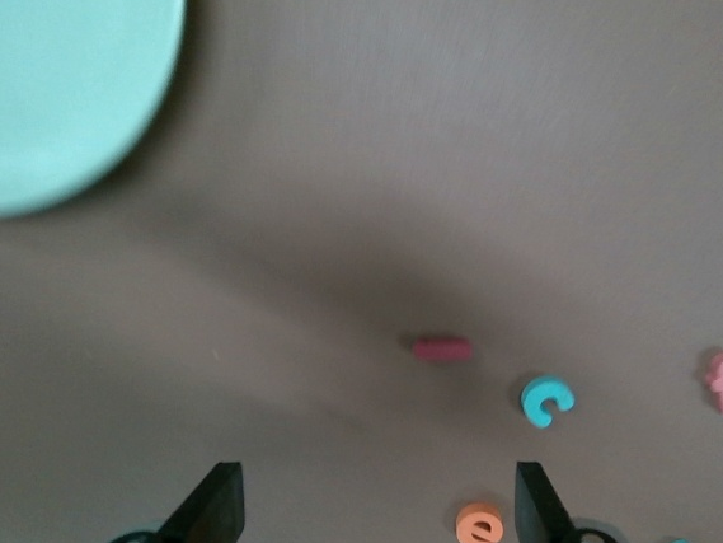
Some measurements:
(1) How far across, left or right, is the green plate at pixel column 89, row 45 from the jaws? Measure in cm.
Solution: 12.4 cm to the left
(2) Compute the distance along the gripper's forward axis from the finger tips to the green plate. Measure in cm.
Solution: 5.4 cm
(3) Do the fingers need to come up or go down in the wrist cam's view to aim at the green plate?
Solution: Up
